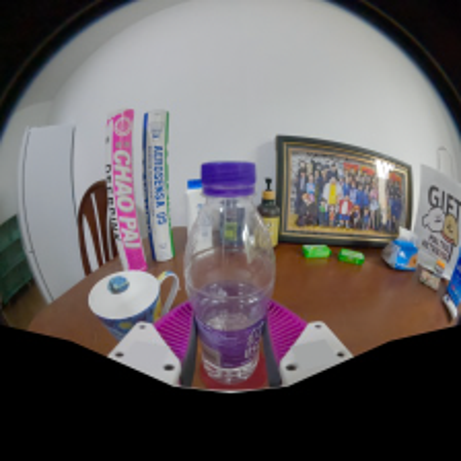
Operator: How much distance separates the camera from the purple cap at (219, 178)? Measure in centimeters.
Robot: 8.5 cm.
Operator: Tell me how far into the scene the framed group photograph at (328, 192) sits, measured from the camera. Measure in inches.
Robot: 20.1 in.
